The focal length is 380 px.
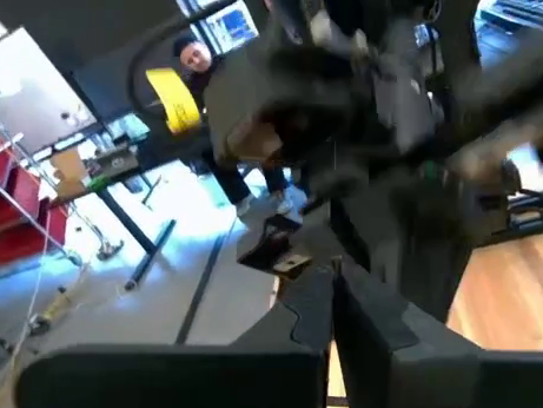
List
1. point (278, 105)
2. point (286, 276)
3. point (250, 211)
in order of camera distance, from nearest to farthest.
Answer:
point (278, 105), point (286, 276), point (250, 211)

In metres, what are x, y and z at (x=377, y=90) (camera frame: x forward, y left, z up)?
(0.166, -0.047, 0.050)

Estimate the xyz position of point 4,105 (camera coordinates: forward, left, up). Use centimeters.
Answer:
(322.7, 216.4, 80.0)

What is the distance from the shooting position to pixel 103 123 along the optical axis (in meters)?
3.537

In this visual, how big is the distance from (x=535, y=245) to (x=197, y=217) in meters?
2.919

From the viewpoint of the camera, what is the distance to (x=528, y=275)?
51.4 cm

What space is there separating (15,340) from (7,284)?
1206mm

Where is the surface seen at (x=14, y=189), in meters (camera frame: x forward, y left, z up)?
(3.237, 2.090, 0.120)

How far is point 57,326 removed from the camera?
2.890 meters

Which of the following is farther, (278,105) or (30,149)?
(30,149)

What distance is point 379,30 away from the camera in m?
0.189

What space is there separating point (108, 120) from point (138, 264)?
4.558 ft

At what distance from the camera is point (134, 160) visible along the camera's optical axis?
7.327 ft

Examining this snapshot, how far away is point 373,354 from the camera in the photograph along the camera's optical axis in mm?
66

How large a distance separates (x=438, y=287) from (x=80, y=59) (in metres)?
3.788

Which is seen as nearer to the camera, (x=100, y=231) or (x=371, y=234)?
(x=371, y=234)

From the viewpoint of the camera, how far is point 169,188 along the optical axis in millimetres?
4118

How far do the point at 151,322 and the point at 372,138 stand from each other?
246.6 cm

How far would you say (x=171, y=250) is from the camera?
302.3 cm

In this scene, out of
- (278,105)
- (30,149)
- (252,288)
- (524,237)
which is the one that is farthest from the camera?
(30,149)

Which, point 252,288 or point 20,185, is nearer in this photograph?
point 252,288

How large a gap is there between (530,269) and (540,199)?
0.125 meters

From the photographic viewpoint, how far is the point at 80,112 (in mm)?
3459
